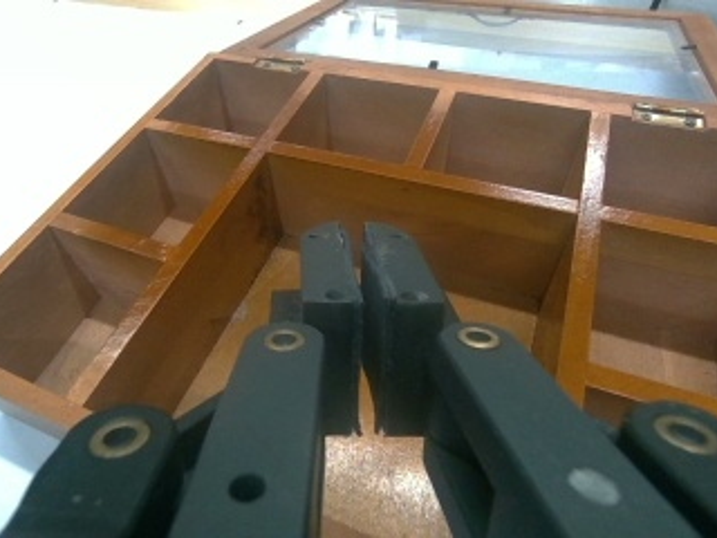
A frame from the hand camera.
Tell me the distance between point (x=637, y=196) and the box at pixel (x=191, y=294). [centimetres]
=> 19.6 cm
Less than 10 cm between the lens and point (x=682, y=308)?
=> nope
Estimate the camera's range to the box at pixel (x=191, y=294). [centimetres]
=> 17.1 cm
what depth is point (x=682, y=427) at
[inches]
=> 2.5 in
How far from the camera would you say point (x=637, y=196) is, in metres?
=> 0.226 m
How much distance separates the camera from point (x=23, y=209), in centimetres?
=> 25.7 cm
